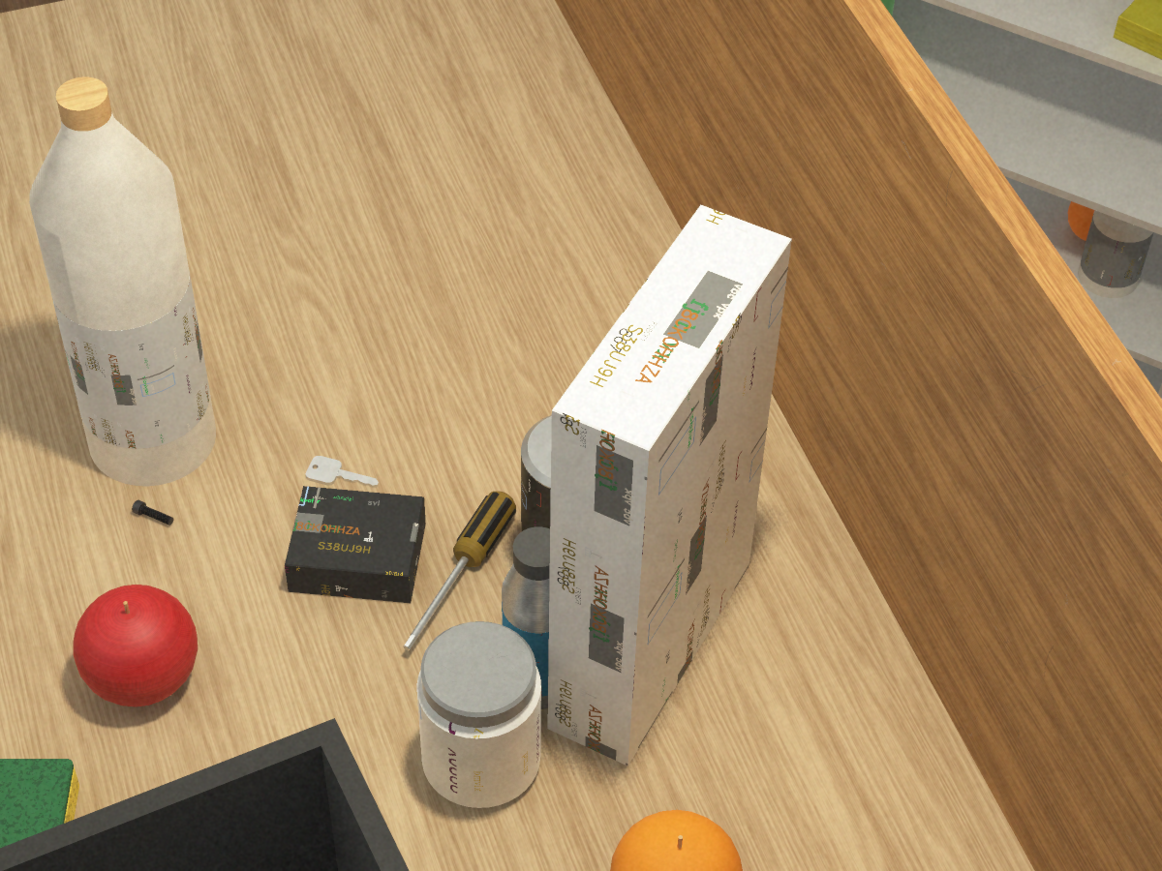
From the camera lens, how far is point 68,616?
1.39m

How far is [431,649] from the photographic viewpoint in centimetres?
125.7

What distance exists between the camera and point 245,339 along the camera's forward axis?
5.105ft

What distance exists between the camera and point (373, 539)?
1.40 m

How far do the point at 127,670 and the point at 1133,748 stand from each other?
0.59 meters

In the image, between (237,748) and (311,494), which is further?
(311,494)

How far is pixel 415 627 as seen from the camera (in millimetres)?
1377

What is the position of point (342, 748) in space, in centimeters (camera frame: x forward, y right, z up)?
(107.7, -12.0, -15.7)

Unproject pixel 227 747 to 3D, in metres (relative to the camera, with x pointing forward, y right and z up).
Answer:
(1.332, -0.220, -0.194)

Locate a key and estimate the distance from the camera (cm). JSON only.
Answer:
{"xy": [333, 472], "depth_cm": 147.3}

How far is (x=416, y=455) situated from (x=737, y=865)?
405mm

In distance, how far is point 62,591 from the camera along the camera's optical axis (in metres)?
1.41

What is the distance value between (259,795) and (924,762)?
1.484 ft

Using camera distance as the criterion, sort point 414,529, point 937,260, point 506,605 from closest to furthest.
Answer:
point 937,260 < point 506,605 < point 414,529

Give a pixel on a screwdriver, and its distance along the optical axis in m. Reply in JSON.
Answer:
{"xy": [473, 547], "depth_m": 1.411}

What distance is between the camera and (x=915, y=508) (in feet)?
4.35

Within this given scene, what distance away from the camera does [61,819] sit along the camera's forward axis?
1265 mm

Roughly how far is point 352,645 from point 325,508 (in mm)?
96

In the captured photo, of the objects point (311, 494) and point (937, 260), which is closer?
point (937, 260)
